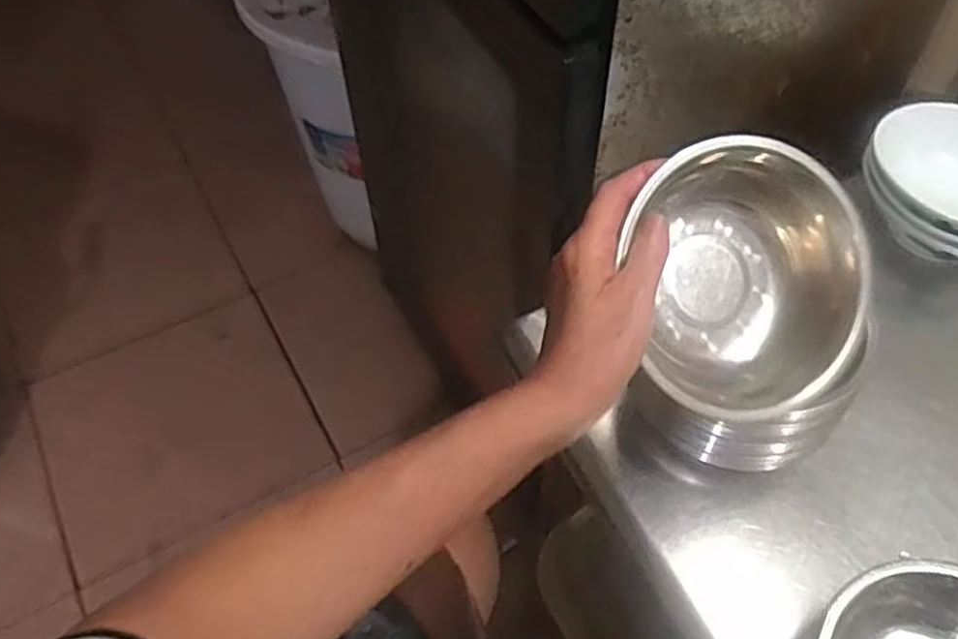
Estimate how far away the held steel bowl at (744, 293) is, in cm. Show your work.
Opposite edges: (744, 134), (744, 419)
Physical size ≈ 16.4 cm
Size in pixels = 419 - 134 = 285 px
Focal length ≈ 760 px
Depth = focal length * physical size / size in pixels = 760 * 16.4 / 285 = 43.7 cm
